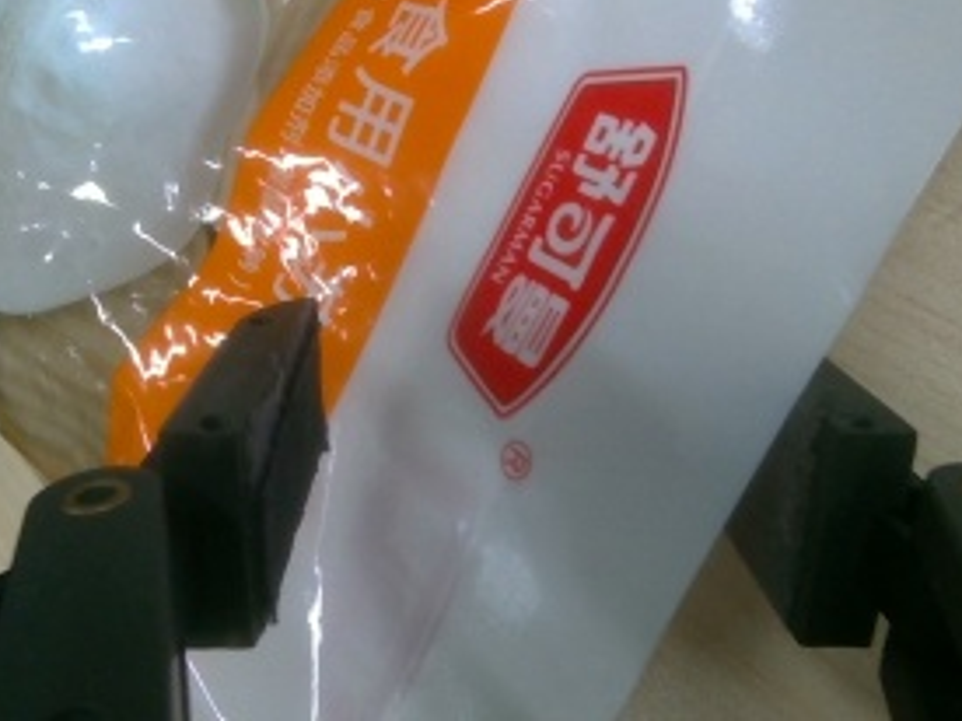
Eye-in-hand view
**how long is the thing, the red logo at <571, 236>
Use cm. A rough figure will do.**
Around 5 centimetres, longest side.

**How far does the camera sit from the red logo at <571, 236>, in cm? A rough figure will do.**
Maybe 10 centimetres.

